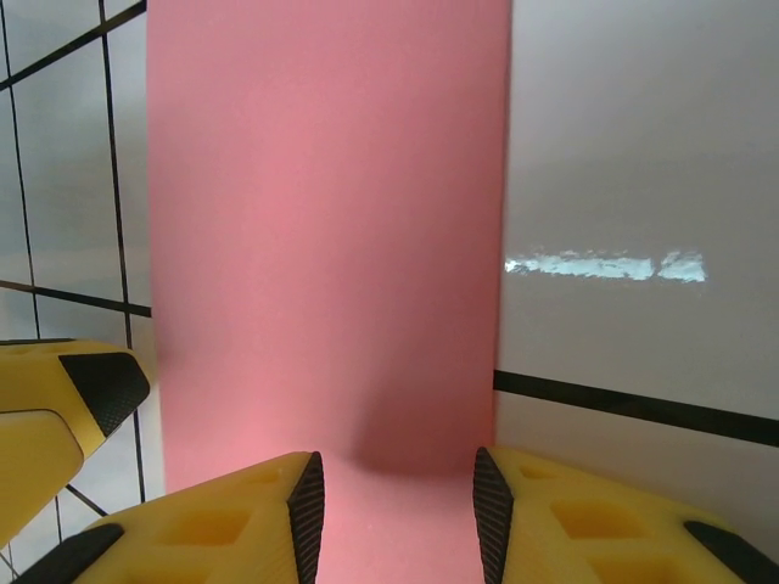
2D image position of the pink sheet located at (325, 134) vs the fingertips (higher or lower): higher
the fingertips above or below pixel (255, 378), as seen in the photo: below
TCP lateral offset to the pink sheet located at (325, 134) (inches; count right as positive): -0.7
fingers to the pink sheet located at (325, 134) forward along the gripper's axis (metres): 0.049
